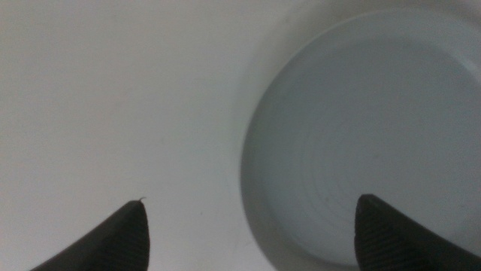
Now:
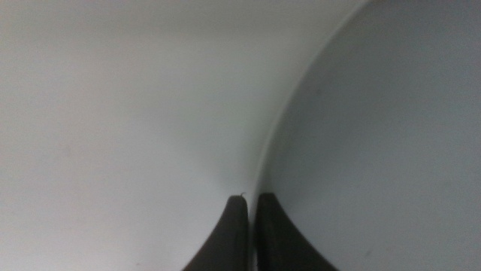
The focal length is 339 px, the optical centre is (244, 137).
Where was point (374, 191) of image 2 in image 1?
[365, 158]
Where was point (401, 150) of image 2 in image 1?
[382, 129]
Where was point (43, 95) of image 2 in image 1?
[150, 102]
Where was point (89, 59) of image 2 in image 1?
[176, 79]
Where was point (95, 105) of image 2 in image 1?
[179, 107]
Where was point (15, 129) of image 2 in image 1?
[133, 124]
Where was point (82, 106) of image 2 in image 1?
[171, 108]
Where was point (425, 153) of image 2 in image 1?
[400, 130]
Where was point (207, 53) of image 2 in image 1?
[245, 71]
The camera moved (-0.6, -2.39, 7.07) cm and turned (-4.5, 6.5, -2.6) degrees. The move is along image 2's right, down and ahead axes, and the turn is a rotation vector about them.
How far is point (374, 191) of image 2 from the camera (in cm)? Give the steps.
Same point in image 1: (365, 158)
Lens distortion: small
Without the rotation = (365, 158) rotated by (4.5, -6.5, 2.6) degrees = (322, 135)
Disparity in y = 135 − 191 = -56 px
Pixels from centre = 135 − 137 = -2 px
Depth = (focal length × move down − pixels from centre × move ahead) ÷ disparity = (339 × (-2.39) − (-2) × 7.07) ÷ (-56) = (-810.21 − (-14.14)) ÷ (-56) = -796.07 ÷ (-56) = 14.2 cm
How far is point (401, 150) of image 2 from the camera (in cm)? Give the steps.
Same point in image 1: (382, 129)
Lens distortion: small
Without the rotation = (382, 129) rotated by (4.5, -6.5, 2.6) degrees = (340, 108)
Disparity in x = 340 − 401 = -61 px
Pixels from centre = 340 − 244 = 96 px
Depth = (focal length × move right − pixels from centre × move ahead) ÷ disparity = (339 × (-0.6) − 96 × 7.07) ÷ (-61) = (-203.4 − 678.72) ÷ (-61) = -882.12 ÷ (-61) = 14.5 cm
